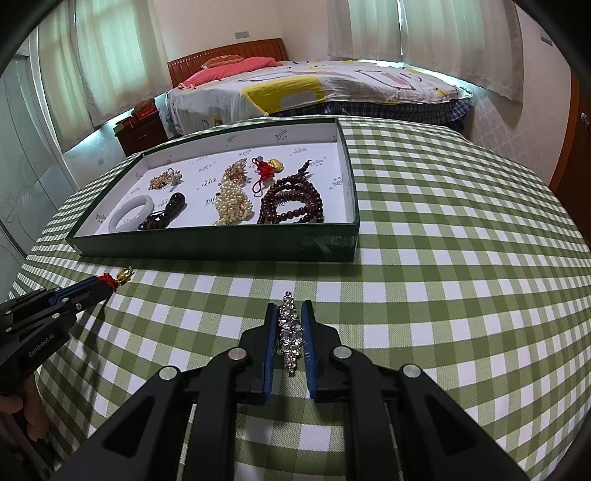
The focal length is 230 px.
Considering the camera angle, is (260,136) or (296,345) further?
(260,136)

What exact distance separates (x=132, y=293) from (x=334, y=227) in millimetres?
168

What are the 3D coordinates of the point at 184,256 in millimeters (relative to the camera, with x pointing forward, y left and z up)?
(168, 83, -2)

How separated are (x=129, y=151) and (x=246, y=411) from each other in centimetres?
230.1

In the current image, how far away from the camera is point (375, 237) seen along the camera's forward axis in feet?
0.528

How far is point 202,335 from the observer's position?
0.420ft

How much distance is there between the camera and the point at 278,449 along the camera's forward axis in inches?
3.17

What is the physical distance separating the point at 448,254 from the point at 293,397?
0.475ft

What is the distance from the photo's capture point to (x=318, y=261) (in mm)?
153

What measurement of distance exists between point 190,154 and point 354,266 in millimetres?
306

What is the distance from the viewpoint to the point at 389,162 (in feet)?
0.766

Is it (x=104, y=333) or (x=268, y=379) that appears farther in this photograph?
(x=104, y=333)

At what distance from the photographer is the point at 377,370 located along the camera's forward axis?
63 mm

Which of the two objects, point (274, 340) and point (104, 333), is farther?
point (104, 333)

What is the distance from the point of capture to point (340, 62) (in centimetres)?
121.9

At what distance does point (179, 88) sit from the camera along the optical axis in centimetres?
152.9

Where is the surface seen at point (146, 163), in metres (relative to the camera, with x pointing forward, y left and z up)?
(0.324, 0.253, 0.162)

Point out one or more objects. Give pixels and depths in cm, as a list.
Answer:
- charm [124, 276]: 16.7 cm
- white-lined tray [222, 248]: 15.2 cm
